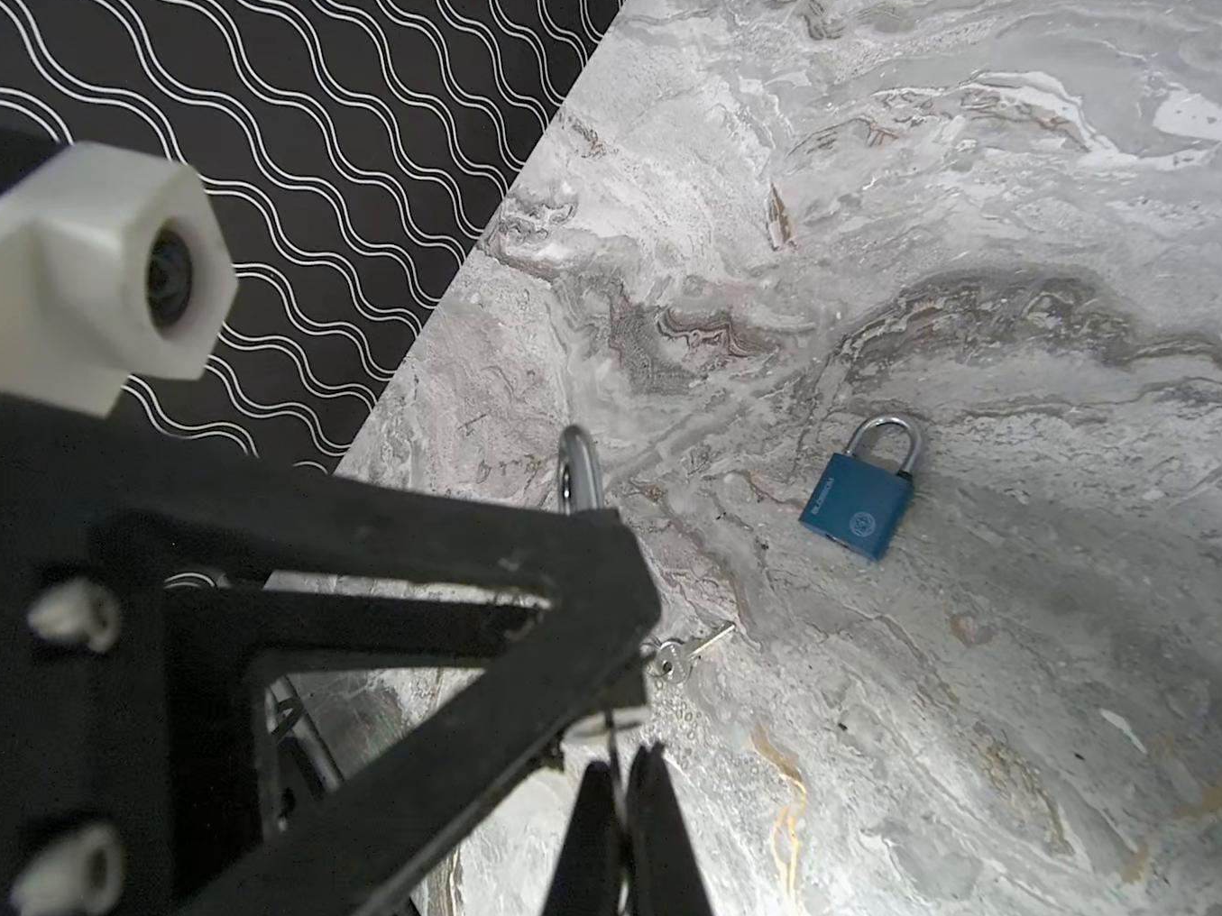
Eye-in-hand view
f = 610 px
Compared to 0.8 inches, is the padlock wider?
yes

